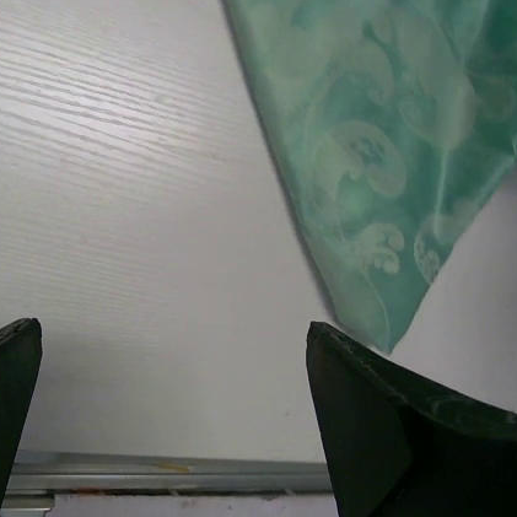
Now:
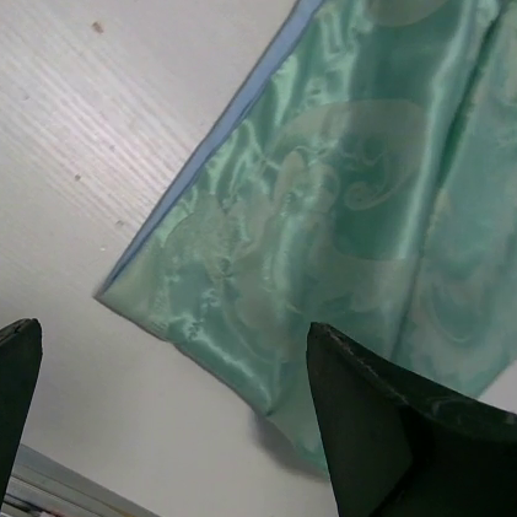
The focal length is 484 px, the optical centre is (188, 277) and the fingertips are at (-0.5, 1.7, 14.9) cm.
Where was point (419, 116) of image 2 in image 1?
out of view
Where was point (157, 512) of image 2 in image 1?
[182, 455]
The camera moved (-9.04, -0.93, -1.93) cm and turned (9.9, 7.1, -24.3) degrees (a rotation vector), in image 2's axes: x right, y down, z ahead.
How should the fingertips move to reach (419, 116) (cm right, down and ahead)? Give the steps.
Same point in image 1: out of view, so can't triangulate
Estimated depth: about 29.6 cm
Right of the camera: about 14.3 cm
Down from the camera: about -10.0 cm
Offset = (right, down, depth) - fingertips = (14.3, -10.0, 29.6) - (-0.5, 1.7, 14.9) = (14.8, -11.7, 14.7) cm
Is that point where the fingertips would close? no
